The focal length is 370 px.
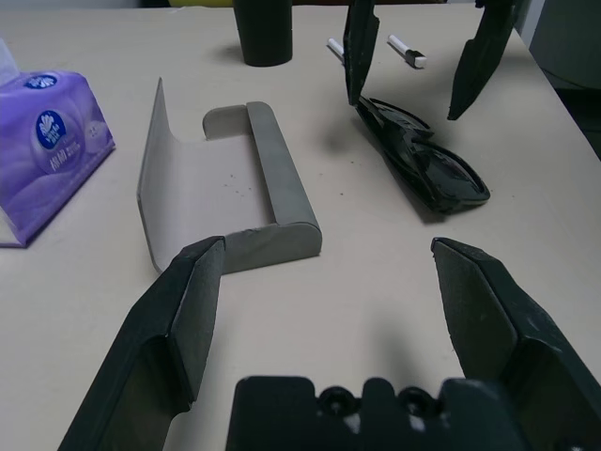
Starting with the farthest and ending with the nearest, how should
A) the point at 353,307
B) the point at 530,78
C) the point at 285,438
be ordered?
the point at 530,78, the point at 353,307, the point at 285,438

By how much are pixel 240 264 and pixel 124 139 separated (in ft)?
0.658

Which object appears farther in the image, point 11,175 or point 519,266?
point 11,175

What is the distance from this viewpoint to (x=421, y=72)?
1.284ft

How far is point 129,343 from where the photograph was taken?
73mm

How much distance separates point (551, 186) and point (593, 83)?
233.1cm

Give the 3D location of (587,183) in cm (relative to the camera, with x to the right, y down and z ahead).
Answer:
(17.8, -2.5, 22.7)

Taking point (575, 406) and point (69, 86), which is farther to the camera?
point (69, 86)

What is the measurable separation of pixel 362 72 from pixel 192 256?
175 mm

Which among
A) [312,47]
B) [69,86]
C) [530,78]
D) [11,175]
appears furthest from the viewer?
[312,47]

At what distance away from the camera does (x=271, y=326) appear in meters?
0.166

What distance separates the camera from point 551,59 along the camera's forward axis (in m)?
1.911

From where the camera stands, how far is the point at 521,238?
195 millimetres

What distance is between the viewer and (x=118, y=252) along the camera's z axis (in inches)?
8.27

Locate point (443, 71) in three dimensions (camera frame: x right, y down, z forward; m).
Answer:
(0.151, -0.161, 0.389)

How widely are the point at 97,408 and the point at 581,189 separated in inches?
10.51

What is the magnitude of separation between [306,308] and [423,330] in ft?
0.173

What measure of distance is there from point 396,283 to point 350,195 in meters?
0.075

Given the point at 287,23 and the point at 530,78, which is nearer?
the point at 530,78

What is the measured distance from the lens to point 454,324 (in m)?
0.106

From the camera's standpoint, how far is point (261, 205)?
0.234 metres

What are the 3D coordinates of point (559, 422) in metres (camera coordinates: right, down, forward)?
(0.049, 0.038, 0.069)

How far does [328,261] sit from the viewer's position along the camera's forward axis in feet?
0.635
